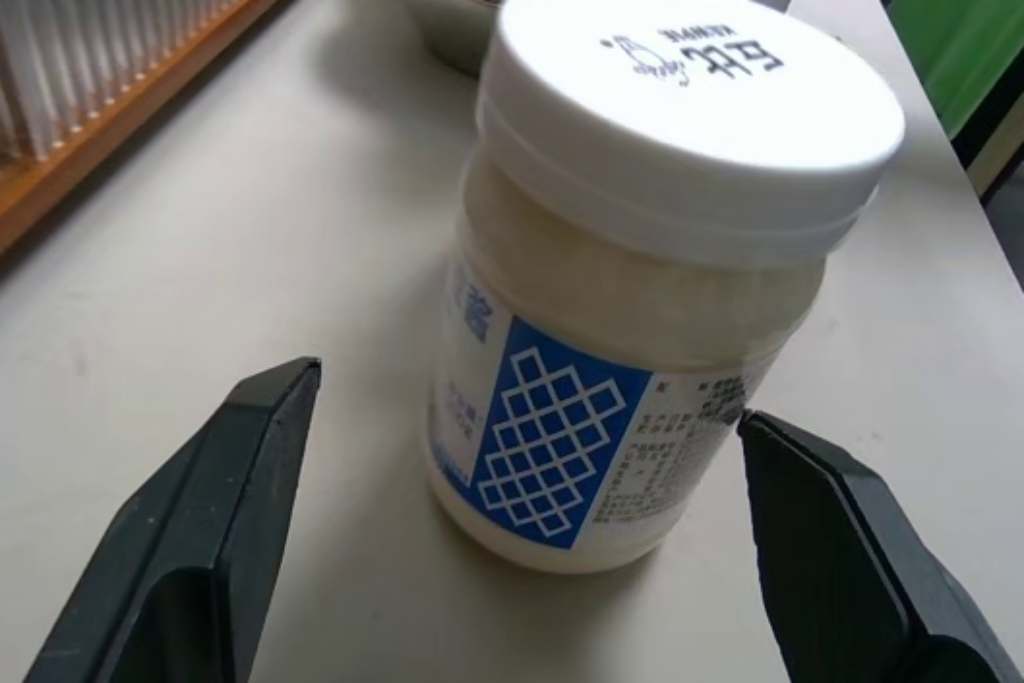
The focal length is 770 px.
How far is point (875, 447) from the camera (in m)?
0.189
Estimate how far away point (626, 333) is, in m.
0.101
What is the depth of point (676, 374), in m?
0.105
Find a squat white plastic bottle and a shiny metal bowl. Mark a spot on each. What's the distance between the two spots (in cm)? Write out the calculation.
Squat white plastic bottle: pixel (676, 159), depth ≈ 8.5 cm
Shiny metal bowl: pixel (453, 14), depth ≈ 27.3 cm
Offset in the image plane ≈ 10.4 cm
Depth offset = 27.3 - 8.5 = 18.8 cm
Straight-line distance = √(offset in the image plane² + depth offset²) = √(10.4² + 18.8²) = 21.5 cm
